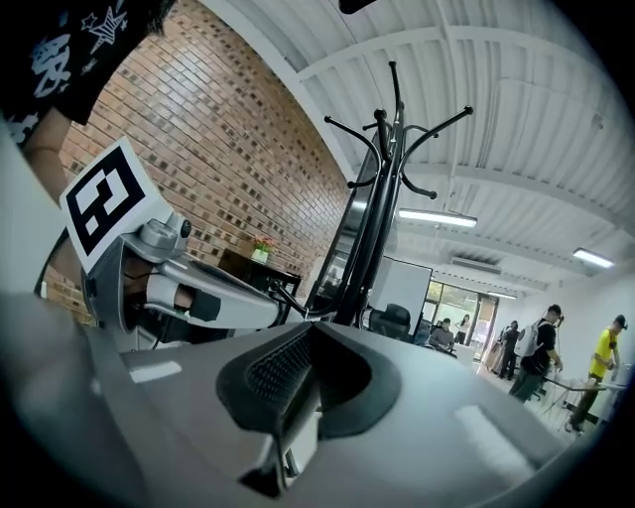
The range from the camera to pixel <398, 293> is 155 cm.
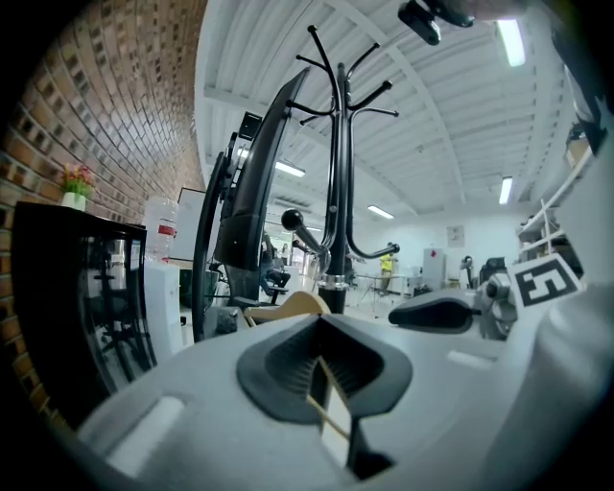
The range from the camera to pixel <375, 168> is 239 cm.
